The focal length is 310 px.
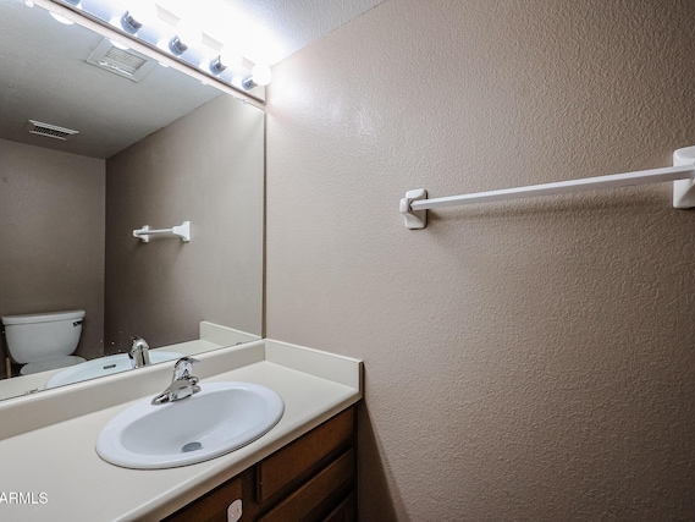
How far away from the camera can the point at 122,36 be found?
40.0 inches

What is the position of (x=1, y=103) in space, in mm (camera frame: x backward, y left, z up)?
(-843, 916, 417)

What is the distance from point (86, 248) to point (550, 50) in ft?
4.73

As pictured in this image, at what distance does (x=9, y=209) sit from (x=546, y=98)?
144 centimetres

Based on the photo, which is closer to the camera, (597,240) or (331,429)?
(597,240)

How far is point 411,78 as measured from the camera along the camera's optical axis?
998 mm

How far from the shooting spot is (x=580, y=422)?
737 millimetres

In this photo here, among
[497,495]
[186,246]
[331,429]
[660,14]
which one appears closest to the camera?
[660,14]

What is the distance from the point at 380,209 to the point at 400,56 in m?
0.49

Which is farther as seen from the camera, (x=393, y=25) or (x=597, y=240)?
(x=393, y=25)

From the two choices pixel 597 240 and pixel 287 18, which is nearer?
pixel 597 240

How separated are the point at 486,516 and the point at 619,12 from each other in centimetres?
128

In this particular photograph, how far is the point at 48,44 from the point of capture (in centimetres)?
93

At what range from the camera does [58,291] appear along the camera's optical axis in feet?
3.16

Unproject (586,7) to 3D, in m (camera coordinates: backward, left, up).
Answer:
(-0.73, -0.56, 0.59)

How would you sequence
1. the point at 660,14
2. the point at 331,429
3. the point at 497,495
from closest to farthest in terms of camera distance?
the point at 660,14 < the point at 497,495 < the point at 331,429

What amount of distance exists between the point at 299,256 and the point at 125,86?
0.84 meters

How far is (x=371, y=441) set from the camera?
1091 mm

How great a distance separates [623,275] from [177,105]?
1533mm

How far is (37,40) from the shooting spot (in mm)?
900

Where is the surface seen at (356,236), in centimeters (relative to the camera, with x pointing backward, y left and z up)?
(-112, -3, 9)

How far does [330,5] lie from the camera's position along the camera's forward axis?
3.49 ft

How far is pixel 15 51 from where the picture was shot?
2.85 ft
